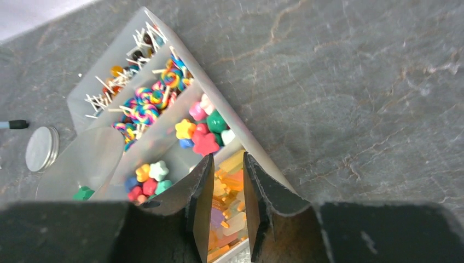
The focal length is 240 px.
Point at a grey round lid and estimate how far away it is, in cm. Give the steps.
Location: (44, 141)
Edge pixels: (39, 172), (45, 126)
Size in the image = √((45 - 39)² + (172 - 126)²) = 46 px
Real size ≈ 8.0 cm
Distance = focal length × real size / size in the image = 240 × 8.0 / 46 = 41.7 cm
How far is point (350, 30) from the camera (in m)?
0.227
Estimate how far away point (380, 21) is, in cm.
21.6
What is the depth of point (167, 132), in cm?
26.8
